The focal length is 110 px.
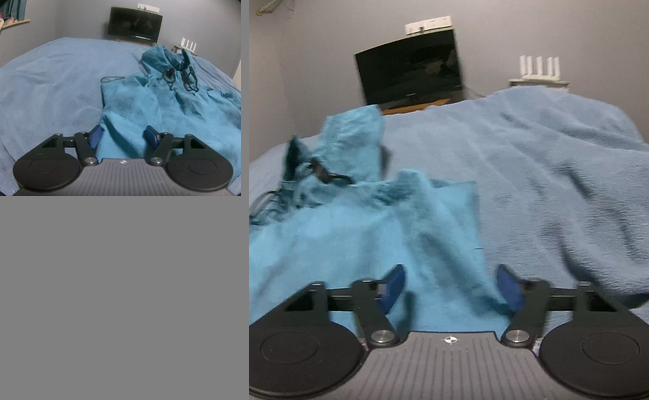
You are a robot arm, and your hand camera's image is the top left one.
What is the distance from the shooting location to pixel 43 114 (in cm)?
18.7

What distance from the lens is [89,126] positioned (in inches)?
7.84

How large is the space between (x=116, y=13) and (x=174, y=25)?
91.9 centimetres

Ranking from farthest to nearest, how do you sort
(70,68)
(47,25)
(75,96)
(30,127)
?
(47,25), (70,68), (75,96), (30,127)

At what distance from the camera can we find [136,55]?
567 mm

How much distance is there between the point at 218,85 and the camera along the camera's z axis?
1.673 feet

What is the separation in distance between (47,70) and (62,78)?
0.282 ft

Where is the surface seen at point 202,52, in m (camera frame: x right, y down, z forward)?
(1.422, -0.859, 1.509)

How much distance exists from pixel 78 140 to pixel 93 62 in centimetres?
39.2

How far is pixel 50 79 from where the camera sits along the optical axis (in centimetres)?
27.6

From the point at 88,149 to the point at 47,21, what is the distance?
7.379ft

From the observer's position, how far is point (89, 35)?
5.382ft

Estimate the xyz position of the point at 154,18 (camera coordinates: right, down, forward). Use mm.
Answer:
(471, -1207, 1279)

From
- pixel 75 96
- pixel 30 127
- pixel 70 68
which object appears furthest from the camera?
pixel 70 68

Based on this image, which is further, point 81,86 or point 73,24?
point 73,24

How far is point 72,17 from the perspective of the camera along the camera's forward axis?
4.767 ft

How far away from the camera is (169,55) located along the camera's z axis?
1.385 feet

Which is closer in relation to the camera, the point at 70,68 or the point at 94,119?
the point at 94,119

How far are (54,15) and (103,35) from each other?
1108 millimetres

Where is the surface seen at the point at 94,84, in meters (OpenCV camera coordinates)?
(-0.075, -0.045, 0.299)

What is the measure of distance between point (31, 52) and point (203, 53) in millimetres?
2315

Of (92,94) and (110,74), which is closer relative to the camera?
(92,94)

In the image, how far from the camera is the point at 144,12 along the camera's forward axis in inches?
48.78
